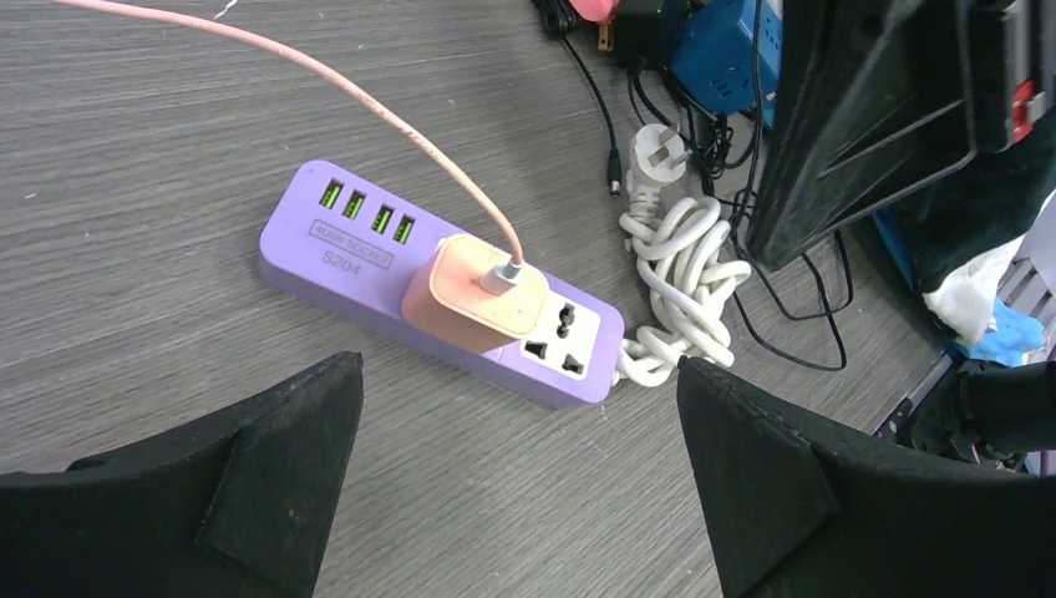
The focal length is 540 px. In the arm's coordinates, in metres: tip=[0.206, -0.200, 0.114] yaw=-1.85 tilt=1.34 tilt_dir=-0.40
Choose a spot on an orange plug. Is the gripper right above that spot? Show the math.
Orange plug: at (475, 318)
Spot straight below the gripper: (415, 433)
Gap right in the image ≈ -0.003 m
Gap up in the image ≈ 0.025 m
Image right, in the arm's axes = (cos(yaw), sin(yaw)) = (cos(-1.85), sin(-1.85)) = (-0.276, -0.961)
Image up, in the arm's axes = (-sin(yaw), cos(yaw)) = (0.961, -0.276)
Move = gap right × image right + gap up × image up = -0.003 × (-0.276, -0.961) + 0.025 × (0.961, -0.276) = (0.025, -0.004) m
Goal = tip + move = (0.206, -0.200) + (0.025, -0.004) = (0.231, -0.204) m
Length of the move = √(0.025² + (-0.004)²) = 0.025 m
Lined up (within 0.02 m)? 0.025 ≥ 0.02, so no
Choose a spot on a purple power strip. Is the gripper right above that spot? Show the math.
Purple power strip: at (343, 264)
Spot straight below the gripper: (415, 433)
Gap right in the image ≈ -0.044 m
Gap up in the image ≈ 0.055 m
Image right, in the arm's axes = (cos(yaw), sin(yaw)) = (cos(-1.85), sin(-1.85)) = (-0.276, -0.961)
Image up, in the arm's axes = (-sin(yaw), cos(yaw)) = (0.961, -0.276)
Move = gap right × image right + gap up × image up = -0.044 × (-0.276, -0.961) + 0.055 × (0.961, -0.276) = (0.065, 0.027) m
Goal = tip + move = (0.206, -0.200) + (0.065, 0.027) = (0.271, -0.173) m
Length of the move = √(0.065² + 0.027²) = 0.070 m
Lined up (within 0.02 m)? 0.070 ≥ 0.02, so no
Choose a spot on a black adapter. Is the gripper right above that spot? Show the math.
Black adapter: at (646, 24)
Spot straight below the gripper: (415, 433)
Gap right in the image ≈ 0.113 m
Gap up in the image ≈ 0.262 m
Image right, in the arm's axes = (cos(yaw), sin(yaw)) = (cos(-1.85), sin(-1.85)) = (-0.276, -0.961)
Image up, in the arm's axes = (-sin(yaw), cos(yaw)) = (0.961, -0.276)
Move = gap right × image right + gap up × image up = 0.113 × (-0.276, -0.961) + 0.262 × (0.961, -0.276) = (0.221, -0.181) m
Goal = tip + move = (0.206, -0.200) + (0.221, -0.181) = (0.427, -0.381) m
Length of the move = √(0.221² + (-0.181)²) = 0.286 m
Lined up (within 0.02 m)? 0.286 ≥ 0.02, so no
